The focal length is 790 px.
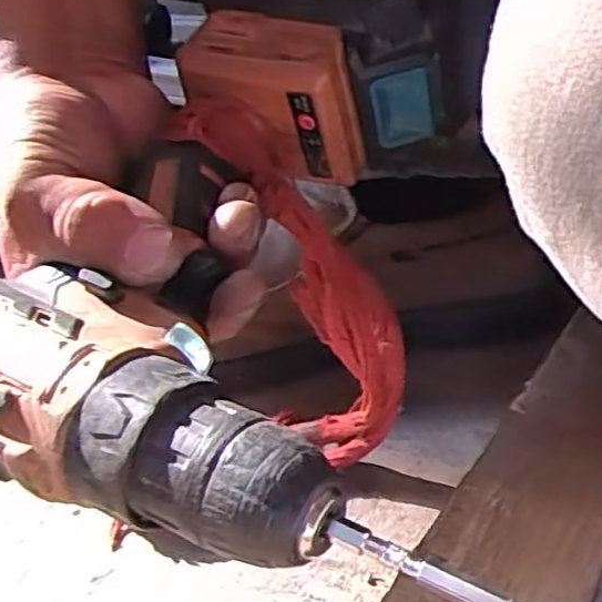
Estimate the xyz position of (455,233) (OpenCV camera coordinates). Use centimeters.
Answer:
(7.9, -3.5, 39.8)

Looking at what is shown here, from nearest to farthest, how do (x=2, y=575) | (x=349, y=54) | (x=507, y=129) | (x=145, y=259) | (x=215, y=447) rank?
(x=507, y=129), (x=215, y=447), (x=145, y=259), (x=349, y=54), (x=2, y=575)

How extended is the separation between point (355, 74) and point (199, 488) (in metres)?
0.165

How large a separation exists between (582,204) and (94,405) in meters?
0.136

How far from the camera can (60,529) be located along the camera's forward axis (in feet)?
1.124

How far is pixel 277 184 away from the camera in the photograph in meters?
0.299

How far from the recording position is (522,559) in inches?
9.73

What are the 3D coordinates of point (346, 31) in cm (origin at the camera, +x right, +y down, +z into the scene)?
(1.7, -9.9, 29.0)

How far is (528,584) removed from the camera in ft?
0.779

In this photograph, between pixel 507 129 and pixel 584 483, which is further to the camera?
pixel 584 483

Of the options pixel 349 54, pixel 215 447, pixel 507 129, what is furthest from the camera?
pixel 349 54

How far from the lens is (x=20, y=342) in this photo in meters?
0.242

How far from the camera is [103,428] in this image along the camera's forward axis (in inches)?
8.37

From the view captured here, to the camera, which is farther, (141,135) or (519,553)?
(141,135)

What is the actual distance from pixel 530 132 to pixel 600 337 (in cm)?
20.7

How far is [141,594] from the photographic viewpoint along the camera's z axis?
308mm

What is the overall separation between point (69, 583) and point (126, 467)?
13.3cm

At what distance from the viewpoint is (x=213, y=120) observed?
0.294 metres

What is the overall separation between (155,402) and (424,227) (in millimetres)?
221

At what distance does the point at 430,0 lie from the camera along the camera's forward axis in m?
0.290

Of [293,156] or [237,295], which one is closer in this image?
[237,295]

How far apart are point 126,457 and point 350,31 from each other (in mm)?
174

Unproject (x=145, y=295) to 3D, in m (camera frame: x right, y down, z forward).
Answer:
(-0.049, -0.002, 0.255)
